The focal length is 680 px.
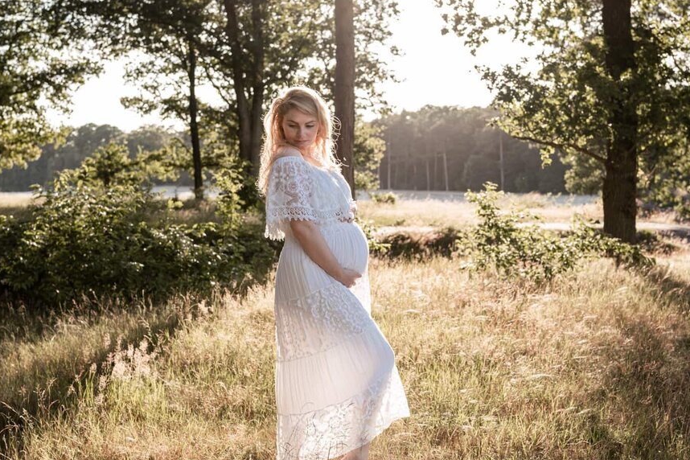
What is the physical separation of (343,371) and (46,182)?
8124 millimetres

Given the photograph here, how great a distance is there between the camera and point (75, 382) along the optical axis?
5514 millimetres

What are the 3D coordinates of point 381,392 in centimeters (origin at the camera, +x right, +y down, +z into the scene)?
(20, 88, 364)

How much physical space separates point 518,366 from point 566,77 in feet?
29.1

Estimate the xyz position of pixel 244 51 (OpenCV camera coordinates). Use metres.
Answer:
(-2.79, -4.97, 18.98)

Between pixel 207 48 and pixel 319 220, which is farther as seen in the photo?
pixel 207 48

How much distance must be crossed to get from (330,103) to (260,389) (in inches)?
772

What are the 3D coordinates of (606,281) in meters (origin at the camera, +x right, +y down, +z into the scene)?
(3.41, 0.68, 8.61)

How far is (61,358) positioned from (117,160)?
25230 mm

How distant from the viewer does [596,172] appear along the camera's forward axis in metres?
41.3

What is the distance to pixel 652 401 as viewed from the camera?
16.1 ft

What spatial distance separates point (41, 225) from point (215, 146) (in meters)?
26.6

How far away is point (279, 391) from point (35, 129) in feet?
89.6

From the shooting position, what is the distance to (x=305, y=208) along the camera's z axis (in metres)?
3.49

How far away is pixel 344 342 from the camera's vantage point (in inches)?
142

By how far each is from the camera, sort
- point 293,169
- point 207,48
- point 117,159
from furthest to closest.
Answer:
point 117,159, point 207,48, point 293,169

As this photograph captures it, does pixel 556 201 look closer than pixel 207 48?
No

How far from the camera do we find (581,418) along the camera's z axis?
14.7 ft

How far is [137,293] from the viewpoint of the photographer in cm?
965

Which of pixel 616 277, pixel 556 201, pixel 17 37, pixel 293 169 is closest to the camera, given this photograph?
pixel 293 169

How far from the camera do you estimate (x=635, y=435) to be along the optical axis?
14.1 feet

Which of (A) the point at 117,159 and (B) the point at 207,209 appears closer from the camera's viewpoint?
(B) the point at 207,209

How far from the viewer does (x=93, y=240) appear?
9.77 metres
